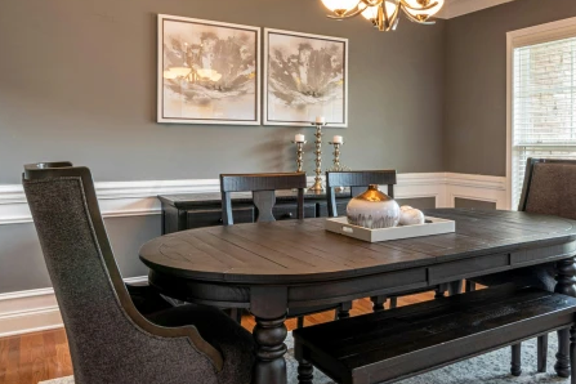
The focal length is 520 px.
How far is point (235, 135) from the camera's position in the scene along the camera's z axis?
3.96 meters

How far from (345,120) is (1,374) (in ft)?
9.46

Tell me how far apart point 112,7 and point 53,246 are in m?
2.56

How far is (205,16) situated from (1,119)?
1.46m

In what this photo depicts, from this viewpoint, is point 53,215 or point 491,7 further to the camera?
point 491,7

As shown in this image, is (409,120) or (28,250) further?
(409,120)

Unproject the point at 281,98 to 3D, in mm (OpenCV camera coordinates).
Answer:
(-34, -720, 4072)

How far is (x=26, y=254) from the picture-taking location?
347cm

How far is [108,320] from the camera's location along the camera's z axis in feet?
5.02

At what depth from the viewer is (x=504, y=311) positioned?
2.11 m

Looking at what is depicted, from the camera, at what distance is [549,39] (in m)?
3.85

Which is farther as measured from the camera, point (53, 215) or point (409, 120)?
point (409, 120)

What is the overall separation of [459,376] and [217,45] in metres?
2.72

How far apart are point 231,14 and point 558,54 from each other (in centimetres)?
250

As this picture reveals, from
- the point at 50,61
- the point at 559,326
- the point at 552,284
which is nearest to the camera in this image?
the point at 559,326

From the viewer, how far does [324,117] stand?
4246 mm

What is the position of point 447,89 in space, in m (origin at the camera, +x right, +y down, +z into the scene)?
(1.53, -0.97, 4.83)

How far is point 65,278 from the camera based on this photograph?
1.51 meters

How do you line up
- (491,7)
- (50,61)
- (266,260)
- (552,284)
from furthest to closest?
1. (491,7)
2. (50,61)
3. (552,284)
4. (266,260)

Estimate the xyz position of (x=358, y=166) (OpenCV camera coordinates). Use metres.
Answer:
(0.62, -0.22, 4.47)

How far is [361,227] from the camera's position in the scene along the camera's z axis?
213 cm

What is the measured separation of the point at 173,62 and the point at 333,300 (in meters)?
2.56

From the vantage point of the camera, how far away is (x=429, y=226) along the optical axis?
2.18 metres
